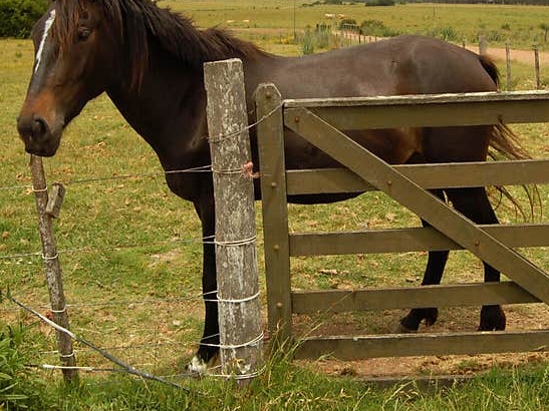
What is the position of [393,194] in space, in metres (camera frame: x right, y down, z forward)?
(0.65, -0.06, 3.50)

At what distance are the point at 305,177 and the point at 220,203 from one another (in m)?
0.49

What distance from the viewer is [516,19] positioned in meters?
67.6

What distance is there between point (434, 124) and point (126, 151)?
8721 millimetres

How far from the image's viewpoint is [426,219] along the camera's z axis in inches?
141

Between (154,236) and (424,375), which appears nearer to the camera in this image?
(424,375)

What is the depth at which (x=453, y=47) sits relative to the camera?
4.92 metres

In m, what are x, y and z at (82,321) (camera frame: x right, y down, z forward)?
(-1.59, 0.96, 5.30)

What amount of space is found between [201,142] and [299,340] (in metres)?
1.48

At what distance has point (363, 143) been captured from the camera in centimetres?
450

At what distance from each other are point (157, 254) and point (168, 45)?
314cm

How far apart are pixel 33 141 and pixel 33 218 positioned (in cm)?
456

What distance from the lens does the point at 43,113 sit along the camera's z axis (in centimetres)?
346

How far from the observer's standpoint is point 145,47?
160 inches

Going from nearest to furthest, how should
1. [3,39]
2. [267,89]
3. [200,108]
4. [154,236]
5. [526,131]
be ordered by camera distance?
[267,89] < [200,108] < [154,236] < [526,131] < [3,39]

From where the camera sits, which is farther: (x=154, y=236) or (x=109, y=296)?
(x=154, y=236)

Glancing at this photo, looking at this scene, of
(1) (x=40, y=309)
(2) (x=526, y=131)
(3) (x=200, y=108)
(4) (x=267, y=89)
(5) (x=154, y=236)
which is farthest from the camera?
(2) (x=526, y=131)

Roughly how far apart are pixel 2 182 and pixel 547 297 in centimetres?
820

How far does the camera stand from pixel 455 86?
4696 mm

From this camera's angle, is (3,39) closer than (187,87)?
No

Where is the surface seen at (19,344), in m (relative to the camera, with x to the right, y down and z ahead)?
(-1.28, 0.70, 3.20)

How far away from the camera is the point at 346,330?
517 centimetres

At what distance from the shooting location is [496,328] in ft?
15.8
